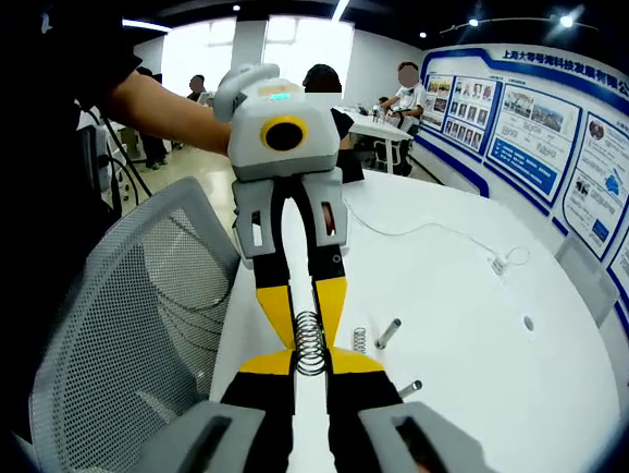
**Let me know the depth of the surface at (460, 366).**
roughly 24.8 cm

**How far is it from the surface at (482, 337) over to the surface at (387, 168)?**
roughly 219.6 cm

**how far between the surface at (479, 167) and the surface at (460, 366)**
roughly 302.6 cm

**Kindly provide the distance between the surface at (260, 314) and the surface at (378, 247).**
roughly 27.0 cm

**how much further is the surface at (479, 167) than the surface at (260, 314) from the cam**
roughly 201.9 cm

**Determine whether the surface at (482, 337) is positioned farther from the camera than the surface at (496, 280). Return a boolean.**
false

